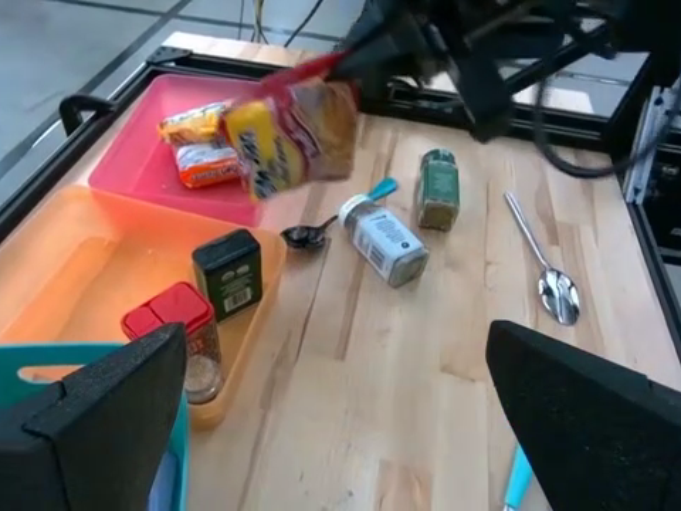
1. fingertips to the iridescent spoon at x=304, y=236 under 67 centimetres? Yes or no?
yes
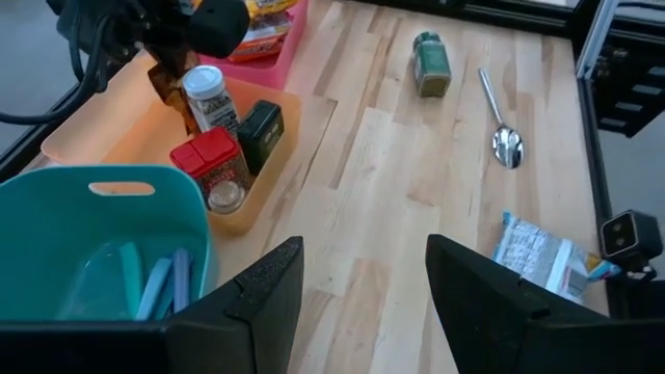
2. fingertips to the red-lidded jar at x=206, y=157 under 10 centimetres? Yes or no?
no
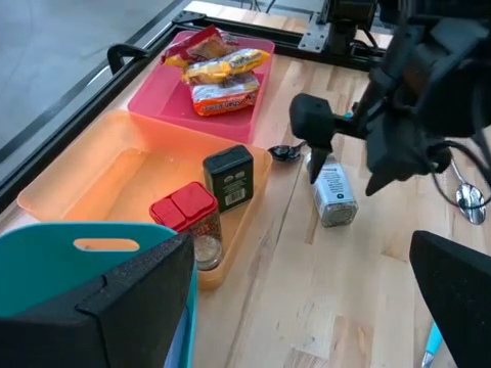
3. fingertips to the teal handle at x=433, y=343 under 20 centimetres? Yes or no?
no
